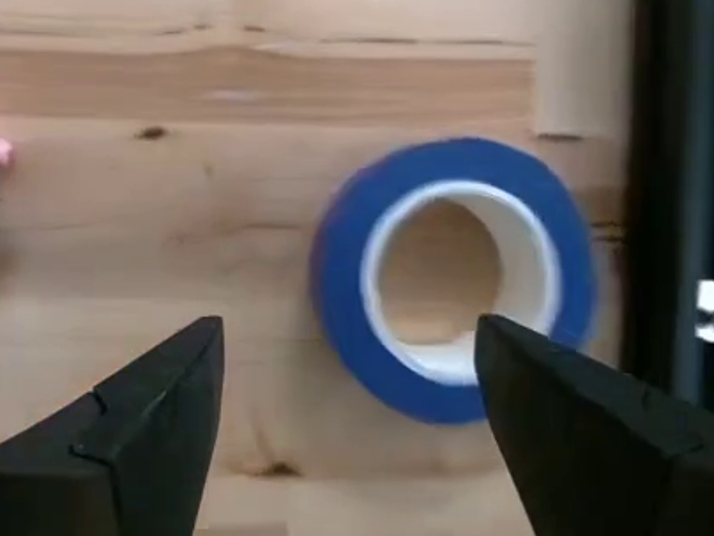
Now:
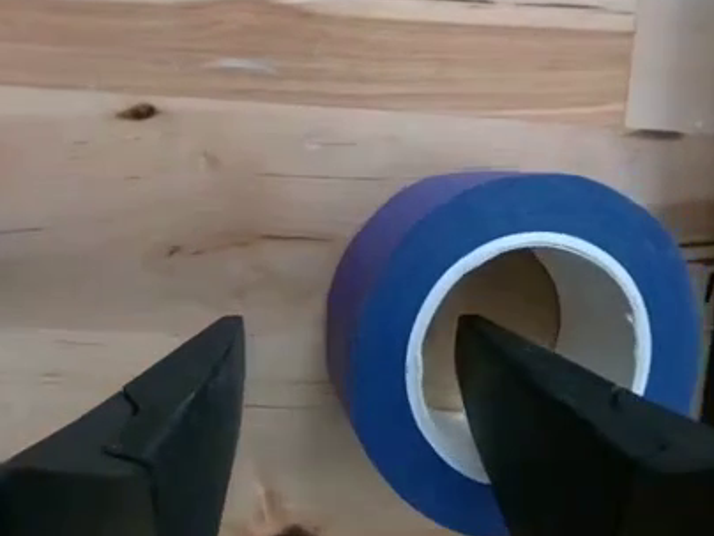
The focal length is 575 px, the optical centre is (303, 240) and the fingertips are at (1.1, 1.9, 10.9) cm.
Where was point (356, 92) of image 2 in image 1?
[317, 114]
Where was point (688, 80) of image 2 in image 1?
[582, 95]
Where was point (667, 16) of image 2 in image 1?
[562, 47]
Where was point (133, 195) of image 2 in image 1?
[149, 196]
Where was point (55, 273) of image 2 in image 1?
[92, 257]
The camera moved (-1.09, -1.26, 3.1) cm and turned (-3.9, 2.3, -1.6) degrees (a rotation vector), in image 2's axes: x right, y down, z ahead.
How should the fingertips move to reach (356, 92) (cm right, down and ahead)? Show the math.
Same point in image 1: (317, 114)
Lens distortion: small
With the camera's turn undone = (317, 114) rotated by (3.9, -2.3, 1.6) degrees = (298, 72)
Shift in x = 298 - 356 = -58 px
Pixels from centre = 298 - 303 = -5 px
Depth = (focal length × move right - pixels from centre × move ahead) / shift = (575 × (-1.09) - (-5) × 3.1) / (-58) = (-626.75 - (-15.5)) / (-58) = -611.25 / (-58) = 10.5 cm
Right of the camera = (x - centre x) × depth / focal length = (356 - 303) × 10.5 / 575 = 1.0 cm
Down from the camera = (y - centre y) × depth / focal length = (92 - 240) × 10.5 / 575 = -2.7 cm
From the fingertips = (right, down, depth) - fingertips = (1.0, -2.7, 10.5) - (1.1, 1.9, 10.9) = (-0.1, -4.6, -0.4) cm
Between the fingers? no
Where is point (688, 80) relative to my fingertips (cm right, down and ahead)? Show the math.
Same point in image 1: (582, 95)
Lens distortion: small
With the camera's turn undone = (582, 95) rotated by (3.9, -2.3, 1.6) degrees = (563, 63)
Shift in x = 563 - 688 = -125 px
Pixels from centre = 563 - 303 = 260 px
Depth = (focal length × move right - pixels from centre × move ahead) / shift = (575 × (-1.09) - 260 × 3.1) / (-125) = (-626.75 - 806) / (-125) = -1432.75 / (-125) = 11.5 cm
Right of the camera = (x - centre x) × depth / focal length = (688 - 303) × 11.5 / 575 = 7.7 cm
Down from the camera = (y - centre y) × depth / focal length = (80 - 240) × 11.5 / 575 = -3.2 cm
From the fingertips = (right, down, depth) - fingertips = (7.7, -3.2, 11.5) - (1.1, 1.9, 10.9) = (6.6, -5.1, 0.6) cm
Between the fingers? no
